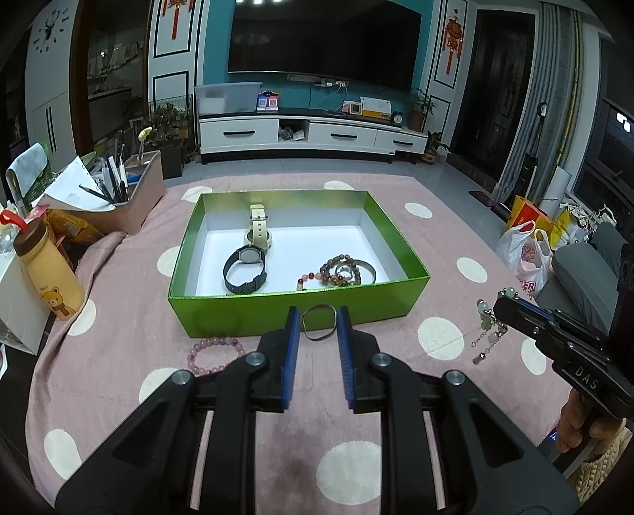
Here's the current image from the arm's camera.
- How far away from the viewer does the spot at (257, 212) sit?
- 0.337 m.
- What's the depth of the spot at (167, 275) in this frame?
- 0.301 m.
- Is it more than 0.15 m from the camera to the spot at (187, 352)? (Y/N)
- Y.
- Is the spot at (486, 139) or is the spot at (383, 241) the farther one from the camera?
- The spot at (486, 139).
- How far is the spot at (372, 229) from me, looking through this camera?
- 0.393 m.
